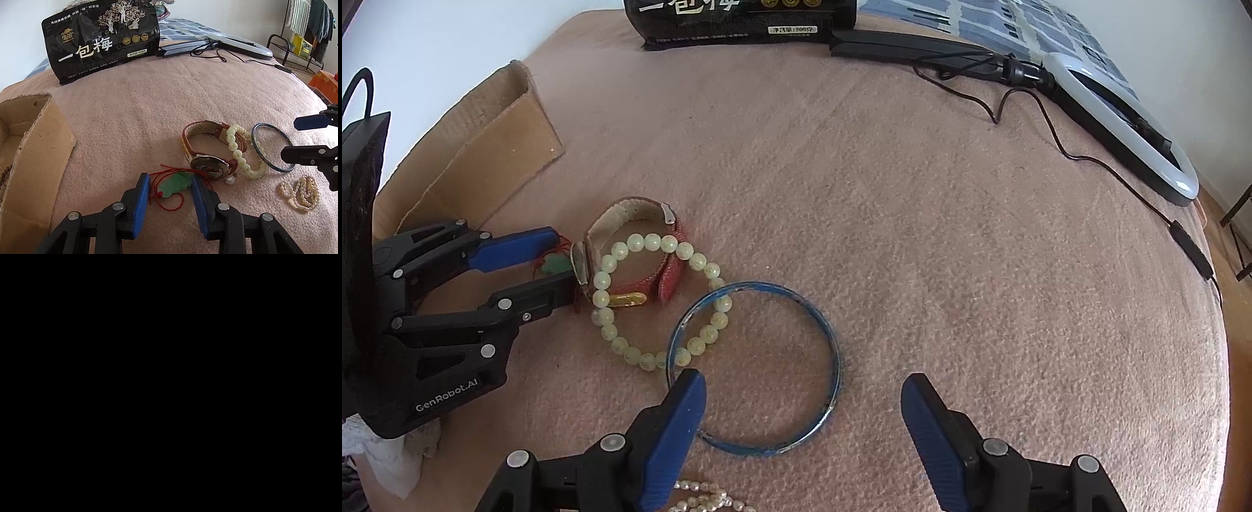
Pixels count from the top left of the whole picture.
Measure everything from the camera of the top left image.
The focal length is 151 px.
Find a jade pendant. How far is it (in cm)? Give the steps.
Position in the image: (175, 187)
Edges: (158, 191), (194, 174)
Size in pixels = √((194 − 158)² + (191 − 174)²) = 40 px
Actual size ≈ 3.3 cm
Depth = focal length × actual size ÷ size in pixels = 151 × 3.3 ÷ 40 = 12.5 cm
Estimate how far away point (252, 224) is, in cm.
6.0
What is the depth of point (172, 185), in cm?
11.7
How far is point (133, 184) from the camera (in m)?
0.119
